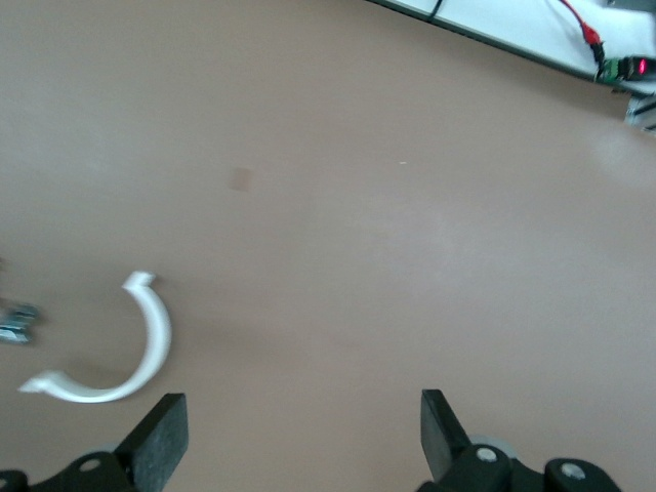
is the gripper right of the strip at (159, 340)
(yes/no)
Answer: yes
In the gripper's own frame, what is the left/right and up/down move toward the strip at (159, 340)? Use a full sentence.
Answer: Move the gripper 20.5 centimeters to the left and 8.0 centimeters down.
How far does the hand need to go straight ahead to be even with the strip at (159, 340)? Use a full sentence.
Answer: The approach-axis offset between the TCP and the strip at (159, 340) is 32.5 centimeters.
